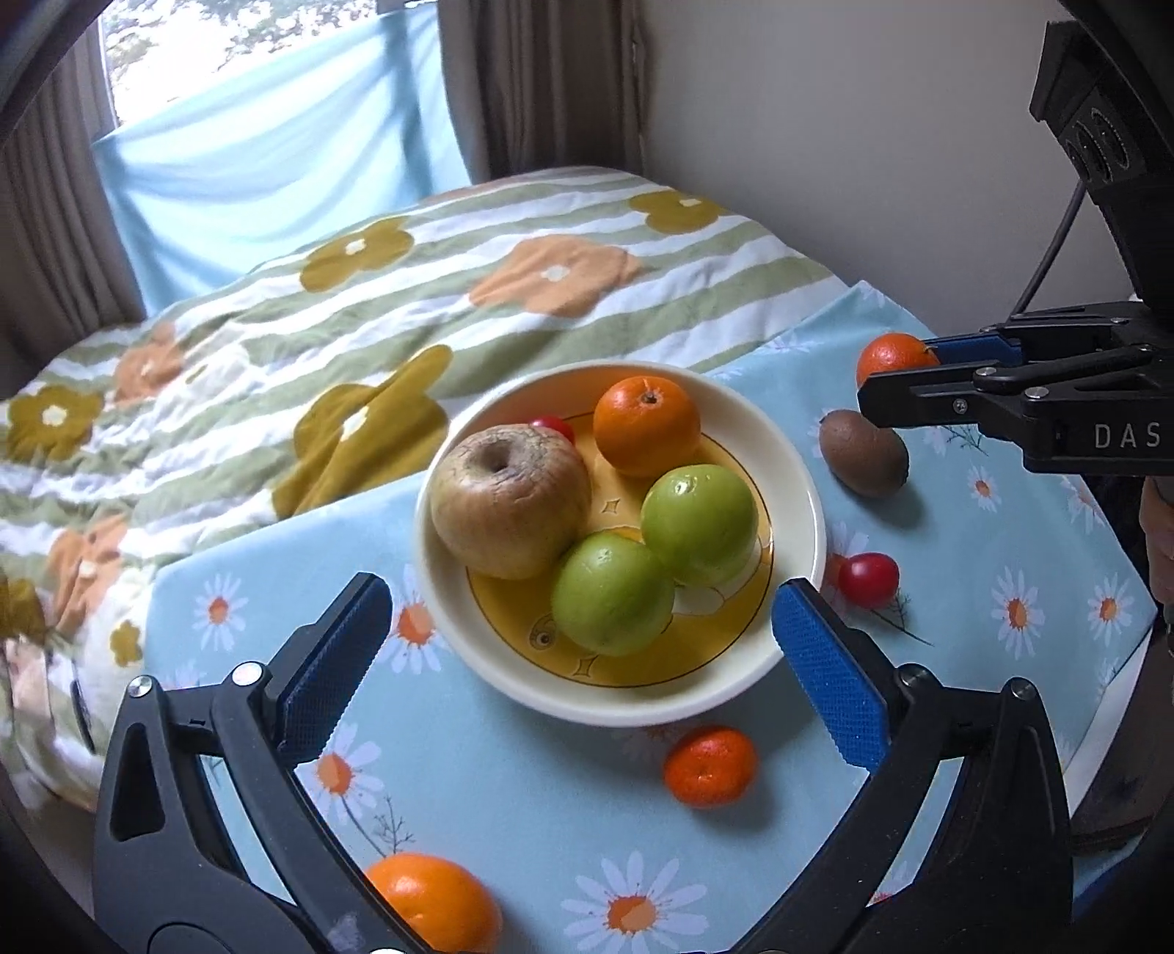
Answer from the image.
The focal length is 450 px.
Query: To give the large orange @ (646,422) more sideways clearance from the kiwi, which way should the large orange @ (646,422) be slid in the image, left or right?
Result: Left.
Query: Which way do you tap the red fruit @ (870,577), left or right in this view, to open the gap between it and the green apple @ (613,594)?
Result: Right.
Query: To find the large orange @ (646,422) in the image after spotting the red fruit @ (870,577), should I look left or right?
Result: Left.
Query: If the two objects switched spots, which would shift right in the camera's view, the kiwi or the green apple?
Result: The green apple.
